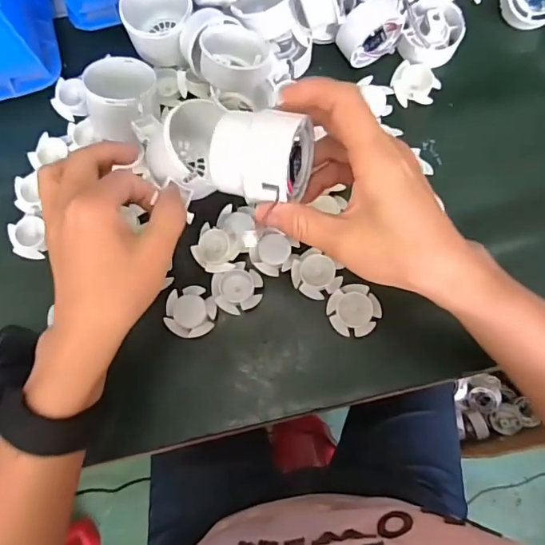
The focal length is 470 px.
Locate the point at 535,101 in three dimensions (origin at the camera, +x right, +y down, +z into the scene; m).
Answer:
(0.229, -0.149, 0.410)

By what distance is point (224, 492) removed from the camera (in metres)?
0.556

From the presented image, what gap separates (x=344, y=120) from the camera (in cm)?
24.2

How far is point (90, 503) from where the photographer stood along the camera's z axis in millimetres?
1022

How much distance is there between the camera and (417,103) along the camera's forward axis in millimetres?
414

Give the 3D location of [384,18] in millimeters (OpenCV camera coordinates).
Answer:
(92, -209, 386)

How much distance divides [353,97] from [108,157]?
0.172 m

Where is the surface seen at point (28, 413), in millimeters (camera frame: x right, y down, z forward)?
(-140, 81, 268)

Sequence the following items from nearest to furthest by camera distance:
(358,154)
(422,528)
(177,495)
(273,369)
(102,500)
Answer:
(358,154)
(422,528)
(273,369)
(177,495)
(102,500)

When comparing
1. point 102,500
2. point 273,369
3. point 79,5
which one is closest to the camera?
point 273,369

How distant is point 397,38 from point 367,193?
0.799 ft

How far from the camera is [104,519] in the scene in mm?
1033

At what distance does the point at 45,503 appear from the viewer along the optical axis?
27.4 cm

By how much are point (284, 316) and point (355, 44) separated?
0.766 ft

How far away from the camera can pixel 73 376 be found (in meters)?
0.264

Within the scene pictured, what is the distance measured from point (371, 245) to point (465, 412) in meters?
0.765

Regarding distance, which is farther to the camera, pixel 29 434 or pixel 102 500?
pixel 102 500

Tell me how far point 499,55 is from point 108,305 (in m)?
0.406

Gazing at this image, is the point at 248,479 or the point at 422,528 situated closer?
the point at 422,528

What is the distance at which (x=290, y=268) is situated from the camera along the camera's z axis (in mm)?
383

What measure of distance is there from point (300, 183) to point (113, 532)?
41.09 inches

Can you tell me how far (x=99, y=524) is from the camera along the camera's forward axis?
102.2 centimetres

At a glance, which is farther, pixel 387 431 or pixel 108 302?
pixel 387 431
